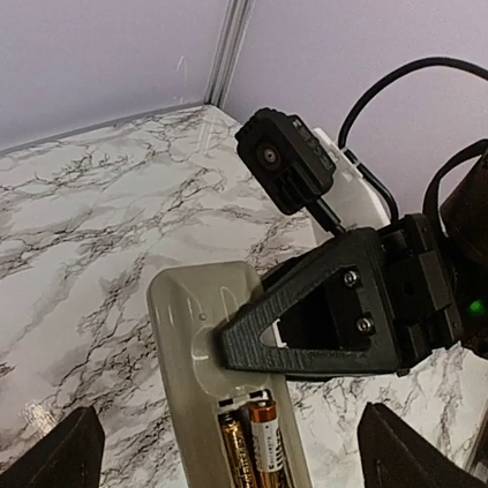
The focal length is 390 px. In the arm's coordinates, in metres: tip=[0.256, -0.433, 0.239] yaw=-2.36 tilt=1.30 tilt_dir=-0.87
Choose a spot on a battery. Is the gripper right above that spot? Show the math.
Battery: pixel (263, 414)
Where the gripper would land: (198, 468)
Error right in the picture ≈ 0.021 m
Error up in the picture ≈ 0.018 m
Picture right, in the arm's axes = (cos(yaw), sin(yaw)) = (cos(-2.36), sin(-2.36)) = (-0.710, -0.704)
Picture up, in the arm's axes = (-sin(yaw), cos(yaw)) = (0.704, -0.710)
Move = error right · picture right + error up · picture up = 0.021 · (-0.710, -0.704) + 0.018 · (0.704, -0.710) = (-0.002, -0.028) m
Target = tip + move = (0.256, -0.433) + (-0.002, -0.028) = (0.254, -0.461) m
Distance to move = √((-0.002)² + (-0.028)²) = 0.028 m
Lined up (within 0.02 m)? 0.028 ≥ 0.02, so no
